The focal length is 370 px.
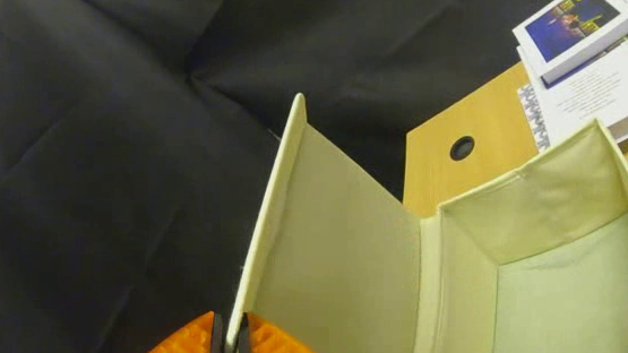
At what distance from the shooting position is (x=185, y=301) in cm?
67.7

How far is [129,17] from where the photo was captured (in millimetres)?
822

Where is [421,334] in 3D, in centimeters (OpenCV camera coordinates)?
(9.5, 14.5, 27.2)

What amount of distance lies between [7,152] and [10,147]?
0.045 ft

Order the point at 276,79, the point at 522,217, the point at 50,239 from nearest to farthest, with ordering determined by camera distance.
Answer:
the point at 522,217 < the point at 50,239 < the point at 276,79

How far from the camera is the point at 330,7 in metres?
0.719

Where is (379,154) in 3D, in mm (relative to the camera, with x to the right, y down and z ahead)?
(180, -67, 1000)

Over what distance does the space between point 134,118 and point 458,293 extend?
29.44 inches

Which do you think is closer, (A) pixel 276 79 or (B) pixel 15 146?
(B) pixel 15 146

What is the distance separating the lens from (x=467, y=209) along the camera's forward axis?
347mm

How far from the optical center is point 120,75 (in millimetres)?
768

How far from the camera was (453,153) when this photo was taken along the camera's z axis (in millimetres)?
682

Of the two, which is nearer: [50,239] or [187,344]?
[187,344]

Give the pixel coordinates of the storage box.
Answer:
(548,291)

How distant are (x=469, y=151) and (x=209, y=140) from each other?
58.1 cm

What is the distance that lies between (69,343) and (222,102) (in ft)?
2.448

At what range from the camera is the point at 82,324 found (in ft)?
1.712

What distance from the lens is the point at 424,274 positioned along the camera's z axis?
0.310 meters
